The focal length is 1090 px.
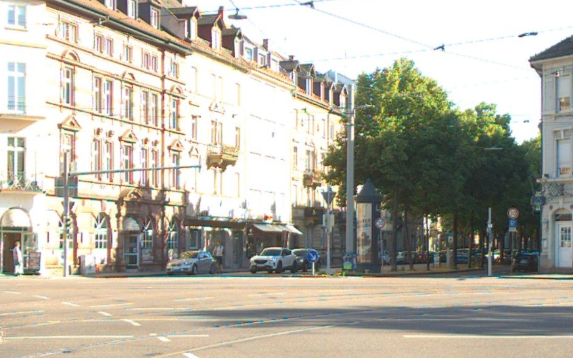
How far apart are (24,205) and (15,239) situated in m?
7.24

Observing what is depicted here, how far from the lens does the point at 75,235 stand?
63.4 metres

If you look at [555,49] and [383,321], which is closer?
[383,321]

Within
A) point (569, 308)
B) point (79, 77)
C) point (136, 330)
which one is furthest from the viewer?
point (79, 77)

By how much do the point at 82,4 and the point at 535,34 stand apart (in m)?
44.5

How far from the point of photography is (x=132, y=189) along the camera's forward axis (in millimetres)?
69033

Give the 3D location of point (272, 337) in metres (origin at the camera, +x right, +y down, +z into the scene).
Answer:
(-0.20, 2.23, 16.13)

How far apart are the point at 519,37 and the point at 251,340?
1016 cm

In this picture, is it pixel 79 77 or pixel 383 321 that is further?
pixel 79 77

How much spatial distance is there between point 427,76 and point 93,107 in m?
21.1

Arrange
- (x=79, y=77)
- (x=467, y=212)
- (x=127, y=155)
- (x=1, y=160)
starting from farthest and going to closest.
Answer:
(x=467, y=212) → (x=127, y=155) → (x=79, y=77) → (x=1, y=160)

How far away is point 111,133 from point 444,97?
21.0 m

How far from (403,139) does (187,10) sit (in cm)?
2136

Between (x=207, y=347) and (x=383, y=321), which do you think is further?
(x=383, y=321)

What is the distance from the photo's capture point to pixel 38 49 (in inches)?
2364

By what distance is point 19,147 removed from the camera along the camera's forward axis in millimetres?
59340

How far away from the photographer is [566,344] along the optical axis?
50.3ft

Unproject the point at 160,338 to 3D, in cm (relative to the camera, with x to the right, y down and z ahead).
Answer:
(-183, 221, 1601)

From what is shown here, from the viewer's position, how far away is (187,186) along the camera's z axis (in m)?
77.4

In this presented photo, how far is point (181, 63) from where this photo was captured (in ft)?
252

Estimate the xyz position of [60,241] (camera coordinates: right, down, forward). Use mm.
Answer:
(-12590, 3366, 61974)

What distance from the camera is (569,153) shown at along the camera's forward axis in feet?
191

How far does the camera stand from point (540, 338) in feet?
53.7
